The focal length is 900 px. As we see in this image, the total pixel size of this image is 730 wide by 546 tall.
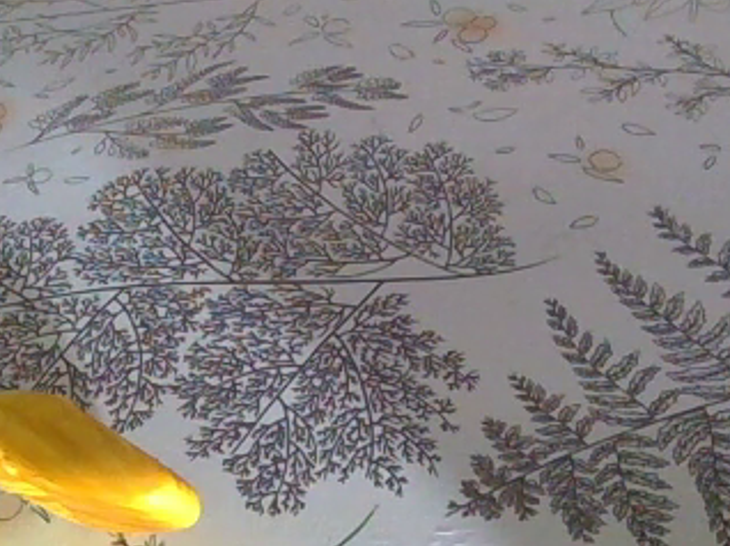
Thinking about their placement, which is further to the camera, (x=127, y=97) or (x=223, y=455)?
(x=127, y=97)

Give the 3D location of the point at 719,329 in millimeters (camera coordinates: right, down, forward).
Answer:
(74, 12, 192)

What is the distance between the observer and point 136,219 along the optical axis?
0.748ft

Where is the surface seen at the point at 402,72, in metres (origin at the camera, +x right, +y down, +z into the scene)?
(0.011, -0.057, 0.255)

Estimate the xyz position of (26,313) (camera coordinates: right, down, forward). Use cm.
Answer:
(-8.2, 1.0, 21.1)

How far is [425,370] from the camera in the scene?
0.192m

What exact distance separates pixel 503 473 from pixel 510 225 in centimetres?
6.4

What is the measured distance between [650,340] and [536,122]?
0.072m

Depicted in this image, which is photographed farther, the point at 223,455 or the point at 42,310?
the point at 42,310

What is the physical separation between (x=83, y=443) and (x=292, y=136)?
4.72 inches

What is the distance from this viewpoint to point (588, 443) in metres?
0.178

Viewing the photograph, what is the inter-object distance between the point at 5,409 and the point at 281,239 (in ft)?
0.286

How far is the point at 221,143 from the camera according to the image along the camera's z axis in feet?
0.799

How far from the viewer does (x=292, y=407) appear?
18.9cm

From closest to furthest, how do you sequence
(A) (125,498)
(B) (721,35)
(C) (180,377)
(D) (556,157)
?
(A) (125,498) < (C) (180,377) < (D) (556,157) < (B) (721,35)

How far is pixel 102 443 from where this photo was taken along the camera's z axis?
0.146 meters

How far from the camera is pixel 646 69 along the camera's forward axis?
0.247 m

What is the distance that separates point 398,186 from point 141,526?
0.357 ft

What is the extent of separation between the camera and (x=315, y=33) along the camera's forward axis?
0.271 m

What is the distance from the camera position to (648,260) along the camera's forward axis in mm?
205

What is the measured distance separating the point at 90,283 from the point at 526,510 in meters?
0.115

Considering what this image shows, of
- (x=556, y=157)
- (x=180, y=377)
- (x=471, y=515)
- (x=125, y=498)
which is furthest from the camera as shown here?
(x=556, y=157)

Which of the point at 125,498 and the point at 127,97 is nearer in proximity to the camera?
the point at 125,498
